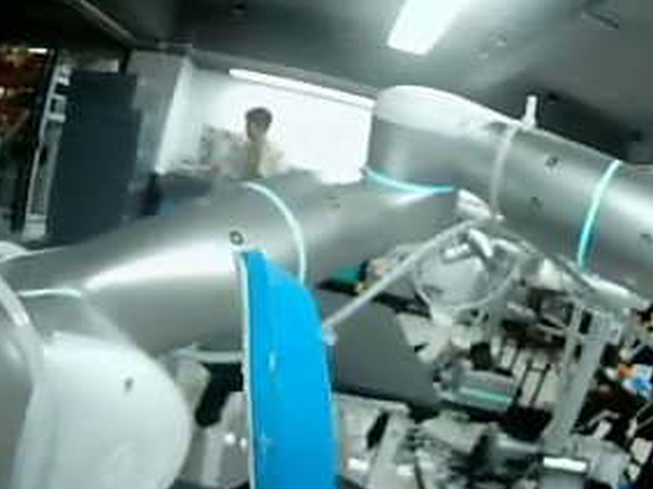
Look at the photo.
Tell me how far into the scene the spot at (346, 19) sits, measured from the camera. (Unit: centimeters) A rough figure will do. 438 centimeters.
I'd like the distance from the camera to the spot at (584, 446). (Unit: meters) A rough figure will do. 1.94 meters.
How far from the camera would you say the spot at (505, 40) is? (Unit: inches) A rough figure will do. 133 inches.
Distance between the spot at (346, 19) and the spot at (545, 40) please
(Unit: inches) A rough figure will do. 80 inches.
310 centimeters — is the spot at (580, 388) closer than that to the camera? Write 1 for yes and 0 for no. 1
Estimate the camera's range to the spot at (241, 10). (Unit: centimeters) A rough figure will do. 466 centimeters.
